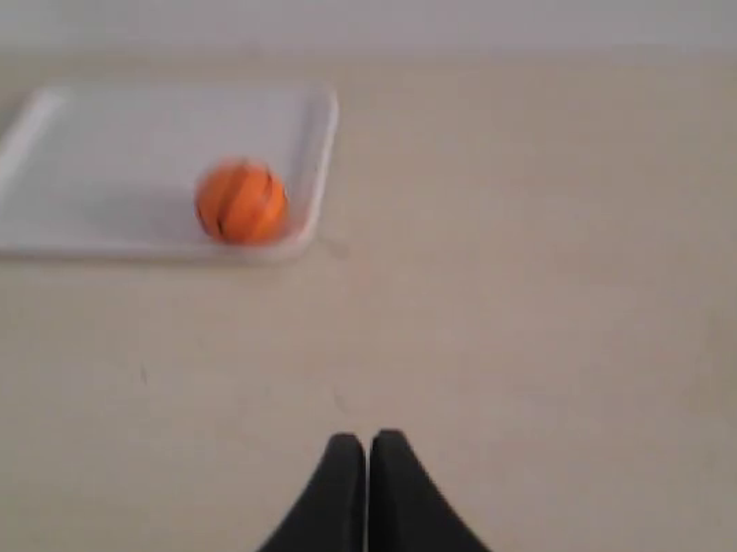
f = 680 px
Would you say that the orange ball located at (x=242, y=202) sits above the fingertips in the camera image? yes
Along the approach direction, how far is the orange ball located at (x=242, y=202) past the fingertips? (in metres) 0.326
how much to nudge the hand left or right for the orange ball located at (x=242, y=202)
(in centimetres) 7.6 left
